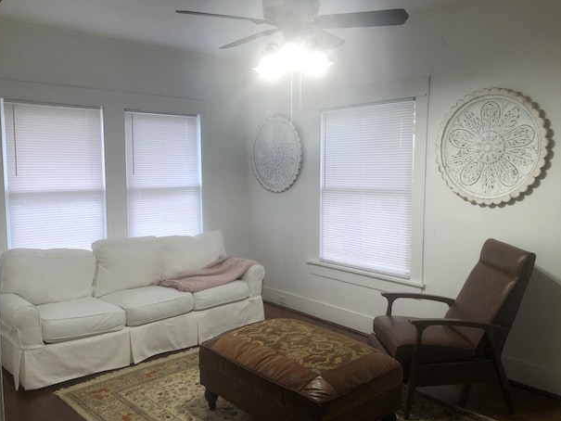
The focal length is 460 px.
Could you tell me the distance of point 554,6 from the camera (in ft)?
9.41

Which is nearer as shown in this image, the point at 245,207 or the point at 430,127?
the point at 430,127

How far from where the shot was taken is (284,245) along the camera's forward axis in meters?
4.88

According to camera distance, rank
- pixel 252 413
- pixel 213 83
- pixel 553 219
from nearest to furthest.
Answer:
pixel 252 413 → pixel 553 219 → pixel 213 83

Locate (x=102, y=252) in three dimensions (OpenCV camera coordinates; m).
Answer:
(-1.48, 0.35, 3.88)

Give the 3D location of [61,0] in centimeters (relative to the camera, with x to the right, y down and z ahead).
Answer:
(-151, -145, 321)

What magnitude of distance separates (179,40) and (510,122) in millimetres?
2874

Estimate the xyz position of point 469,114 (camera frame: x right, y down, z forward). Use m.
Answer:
(1.35, -0.68, 3.29)

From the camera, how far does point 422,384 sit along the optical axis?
2722 mm

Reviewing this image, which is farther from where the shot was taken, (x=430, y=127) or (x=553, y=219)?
(x=430, y=127)

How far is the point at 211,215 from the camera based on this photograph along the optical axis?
16.4ft

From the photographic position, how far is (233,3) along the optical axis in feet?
10.7

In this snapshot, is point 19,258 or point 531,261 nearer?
point 531,261

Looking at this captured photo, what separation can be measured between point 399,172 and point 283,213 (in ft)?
4.77

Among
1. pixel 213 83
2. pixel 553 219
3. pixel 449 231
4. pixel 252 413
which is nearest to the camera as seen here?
pixel 252 413

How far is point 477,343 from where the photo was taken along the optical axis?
2751mm

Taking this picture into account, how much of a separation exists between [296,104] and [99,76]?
183 centimetres

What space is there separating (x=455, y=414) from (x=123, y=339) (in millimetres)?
2313

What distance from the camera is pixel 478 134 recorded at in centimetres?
324

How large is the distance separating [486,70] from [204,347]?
263cm

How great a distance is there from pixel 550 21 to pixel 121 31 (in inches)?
128

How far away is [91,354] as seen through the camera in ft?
10.8

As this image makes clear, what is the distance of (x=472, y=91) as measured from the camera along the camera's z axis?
3277 millimetres
